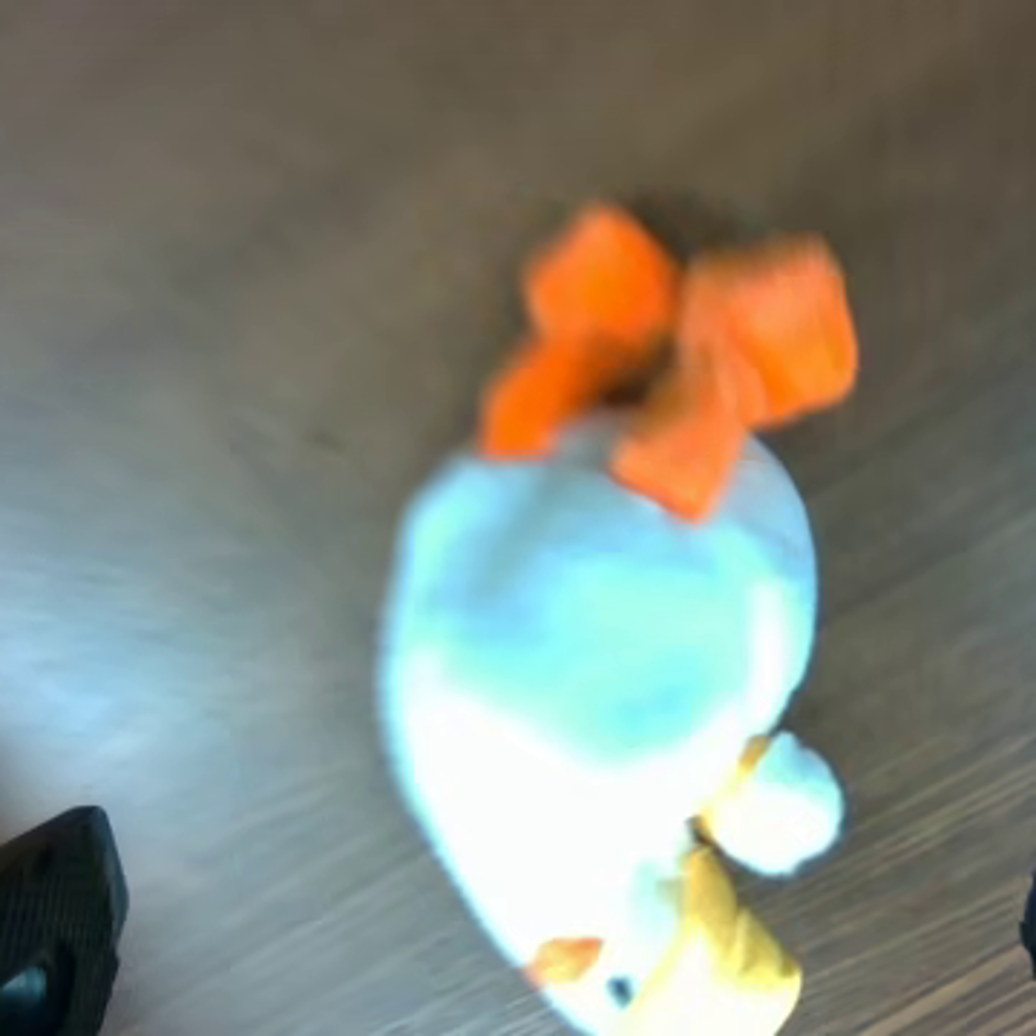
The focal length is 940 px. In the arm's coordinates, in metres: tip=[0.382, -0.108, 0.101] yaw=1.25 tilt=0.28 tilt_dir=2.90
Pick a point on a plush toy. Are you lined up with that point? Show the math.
Plush toy: at (602, 594)
Going straight down, the gripper lands at: (600, 666)
Gap right in the picture ≈ -0.001 m
Gap up in the picture ≈ 0.011 m
Picture right, in the arm's axes = (cos(yaw), sin(yaw)) = (cos(1.25), sin(1.25)) = (0.315, 0.949)
Picture up, in the arm's axes = (-sin(yaw), cos(yaw)) = (-0.949, 0.315)
Move = gap right · picture right + gap up · picture up = -0.001 · (0.315, 0.949) + 0.011 · (-0.949, 0.315) = (-0.011, 0.003) m
Goal = tip + move = (0.382, -0.108) + (-0.011, 0.003) = (0.371, -0.105) m
Length of the move = √((-0.011)² + 0.003²) = 0.011 m
Lined up (within 0.02 m)? 0.011 < 0.02, so yes
